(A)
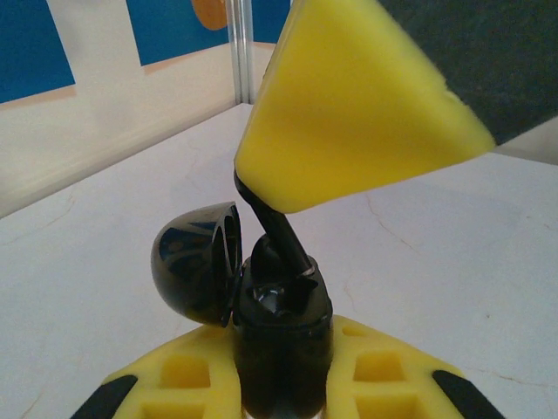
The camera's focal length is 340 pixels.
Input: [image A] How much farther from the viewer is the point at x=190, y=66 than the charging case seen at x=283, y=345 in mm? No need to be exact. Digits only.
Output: 640
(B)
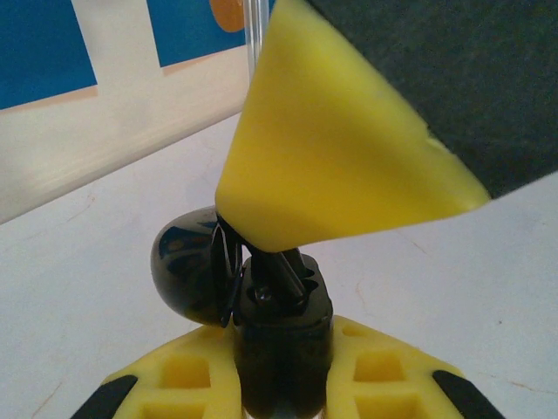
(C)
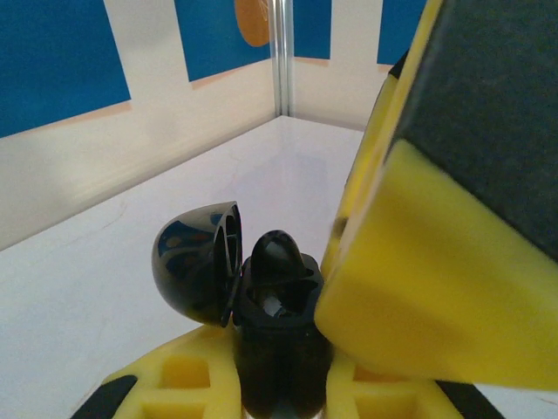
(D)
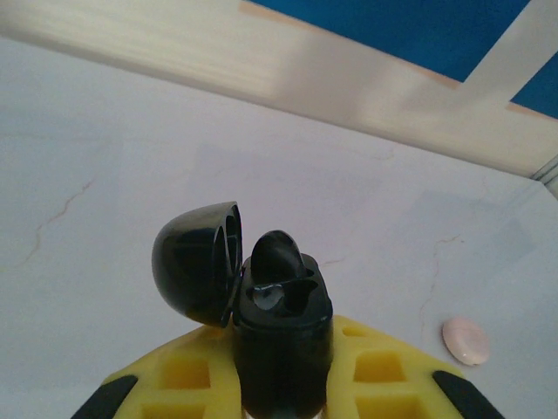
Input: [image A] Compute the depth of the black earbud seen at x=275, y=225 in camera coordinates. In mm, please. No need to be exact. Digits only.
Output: 72
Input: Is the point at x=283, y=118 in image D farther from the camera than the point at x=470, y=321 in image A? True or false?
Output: true
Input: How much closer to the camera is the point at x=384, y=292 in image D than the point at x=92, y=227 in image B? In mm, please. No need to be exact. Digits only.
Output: 65
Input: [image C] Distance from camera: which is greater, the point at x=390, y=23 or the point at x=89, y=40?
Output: point at x=390, y=23
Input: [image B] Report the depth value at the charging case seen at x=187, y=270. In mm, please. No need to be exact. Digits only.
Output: 62
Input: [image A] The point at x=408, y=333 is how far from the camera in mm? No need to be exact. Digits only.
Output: 300
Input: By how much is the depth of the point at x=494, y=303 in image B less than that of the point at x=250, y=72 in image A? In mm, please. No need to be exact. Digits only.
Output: 491
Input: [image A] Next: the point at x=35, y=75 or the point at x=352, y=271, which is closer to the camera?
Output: point at x=352, y=271
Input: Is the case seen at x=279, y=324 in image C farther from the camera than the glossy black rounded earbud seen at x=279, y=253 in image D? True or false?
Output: false
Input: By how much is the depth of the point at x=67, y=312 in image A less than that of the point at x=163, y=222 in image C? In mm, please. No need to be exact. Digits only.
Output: 161
